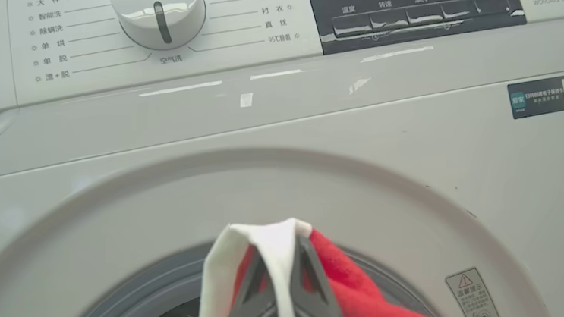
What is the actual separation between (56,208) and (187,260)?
0.087 metres

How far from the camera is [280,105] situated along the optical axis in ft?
0.799

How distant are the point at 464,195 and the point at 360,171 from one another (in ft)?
0.250

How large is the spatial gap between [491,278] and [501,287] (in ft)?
0.036

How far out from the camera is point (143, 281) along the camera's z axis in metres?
0.230

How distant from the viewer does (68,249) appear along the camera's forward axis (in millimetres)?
226

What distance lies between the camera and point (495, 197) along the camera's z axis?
25.7 centimetres

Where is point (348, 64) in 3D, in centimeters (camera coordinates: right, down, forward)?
(4.3, -6.1, 25.1)

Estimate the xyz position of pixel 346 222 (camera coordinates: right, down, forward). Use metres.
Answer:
(0.044, 0.044, 0.250)

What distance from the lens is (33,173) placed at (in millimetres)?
224

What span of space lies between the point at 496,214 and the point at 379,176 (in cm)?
9.0

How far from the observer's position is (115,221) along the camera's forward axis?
231 millimetres

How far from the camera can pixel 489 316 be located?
0.869ft

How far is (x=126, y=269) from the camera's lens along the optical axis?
23.0 centimetres

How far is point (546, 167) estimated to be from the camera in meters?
0.261

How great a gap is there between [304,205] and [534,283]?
0.178 metres

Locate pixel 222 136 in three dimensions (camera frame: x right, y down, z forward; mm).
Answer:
(-38, -14, 239)
